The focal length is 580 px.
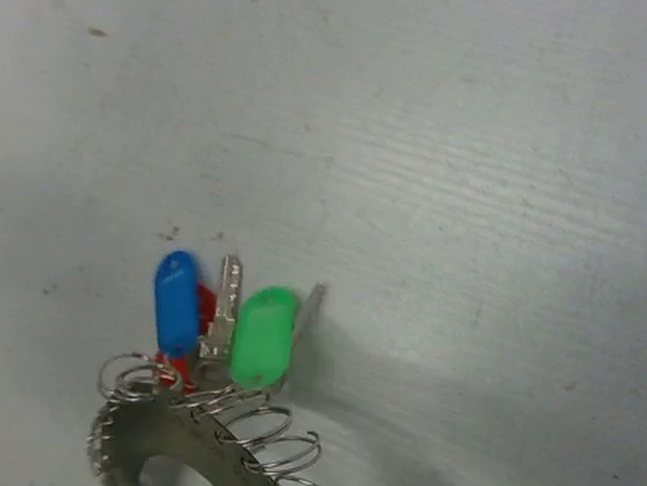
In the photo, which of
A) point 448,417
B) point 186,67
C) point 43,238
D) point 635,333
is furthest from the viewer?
point 43,238

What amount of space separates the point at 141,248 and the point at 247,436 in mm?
87

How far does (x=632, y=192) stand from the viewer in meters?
0.167

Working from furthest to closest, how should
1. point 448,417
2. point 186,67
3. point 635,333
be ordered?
1. point 186,67
2. point 448,417
3. point 635,333

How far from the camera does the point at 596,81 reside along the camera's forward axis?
0.552 ft

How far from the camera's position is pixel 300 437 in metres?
0.214

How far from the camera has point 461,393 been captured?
19.0 centimetres

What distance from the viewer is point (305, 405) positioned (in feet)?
0.700

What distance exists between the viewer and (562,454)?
17.9 cm

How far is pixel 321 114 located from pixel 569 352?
0.111 metres

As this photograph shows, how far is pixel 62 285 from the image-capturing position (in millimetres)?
260

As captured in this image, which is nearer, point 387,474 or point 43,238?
point 387,474

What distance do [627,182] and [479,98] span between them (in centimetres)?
4.9

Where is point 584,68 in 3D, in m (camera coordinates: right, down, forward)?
(0.075, -0.051, 0.169)

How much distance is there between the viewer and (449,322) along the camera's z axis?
7.48 inches

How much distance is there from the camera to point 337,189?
203 millimetres

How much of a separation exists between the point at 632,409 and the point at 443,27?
0.128m

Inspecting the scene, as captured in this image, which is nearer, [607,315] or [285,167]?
[607,315]

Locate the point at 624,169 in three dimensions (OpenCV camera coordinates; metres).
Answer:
(0.085, -0.021, 0.167)

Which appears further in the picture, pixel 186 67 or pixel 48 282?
pixel 48 282

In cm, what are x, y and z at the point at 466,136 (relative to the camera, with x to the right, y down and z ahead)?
(4.5, -3.4, 18.4)

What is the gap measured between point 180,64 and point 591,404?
18.7cm

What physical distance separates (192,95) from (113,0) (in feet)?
0.195
